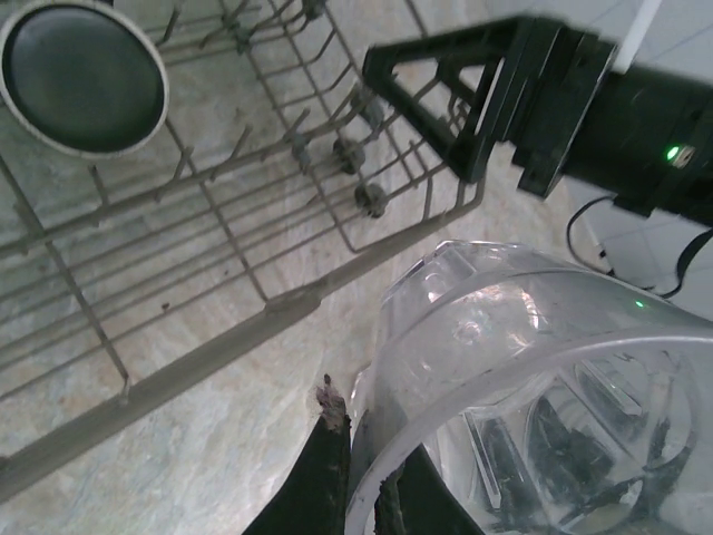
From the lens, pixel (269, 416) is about 0.358 m away.
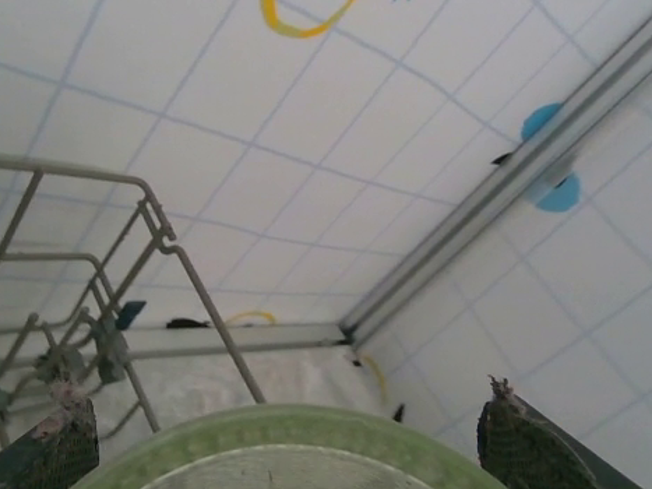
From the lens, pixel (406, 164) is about 0.489 m away.
